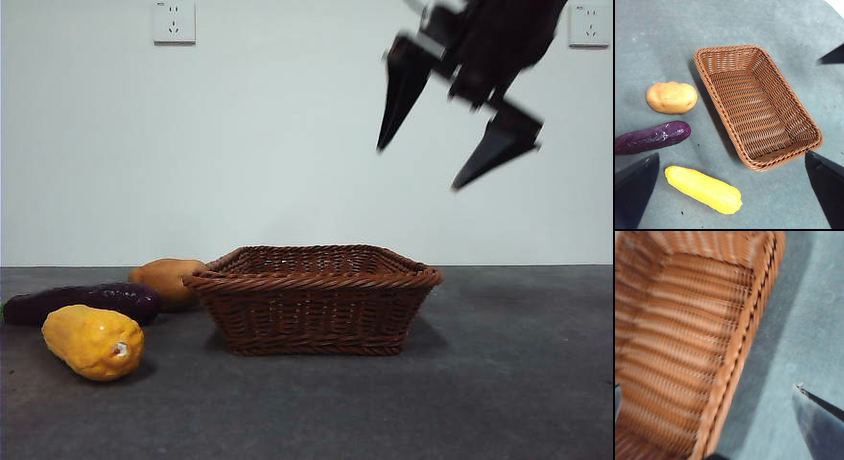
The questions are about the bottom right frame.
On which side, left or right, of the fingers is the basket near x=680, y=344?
Going by the photo, left.
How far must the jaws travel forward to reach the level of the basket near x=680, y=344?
That'd be 16.6 centimeters.
